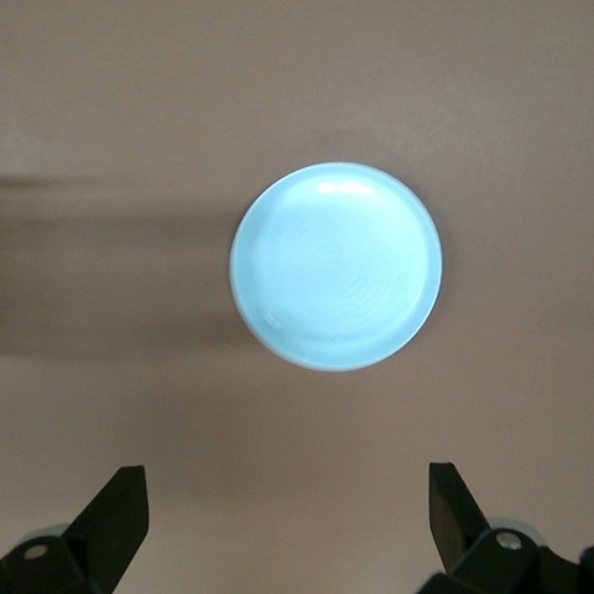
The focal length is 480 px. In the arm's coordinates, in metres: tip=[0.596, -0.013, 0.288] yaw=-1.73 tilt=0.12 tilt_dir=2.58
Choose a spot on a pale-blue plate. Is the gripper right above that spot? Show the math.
Pale-blue plate: at (337, 266)
Spot straight below the gripper: (319, 294)
Error right in the image ≈ 0.016 m
Error up in the image ≈ 0.025 m
Image right, in the arm's axes = (cos(yaw), sin(yaw)) = (cos(-1.73), sin(-1.73)) = (-0.159, -0.987)
Image up, in the arm's axes = (-sin(yaw), cos(yaw)) = (0.987, -0.159)
Move = error right × image right + error up × image up = 0.016 × (-0.159, -0.987) + 0.025 × (0.987, -0.159) = (0.022, -0.020) m
Goal = tip + move = (0.596, -0.013) + (0.022, -0.020) = (0.618, -0.033) m
Distance to move = √(0.022² + (-0.020)²) = 0.030 m
Lined up (within 0.02 m)? 0.030 ≥ 0.02, so no
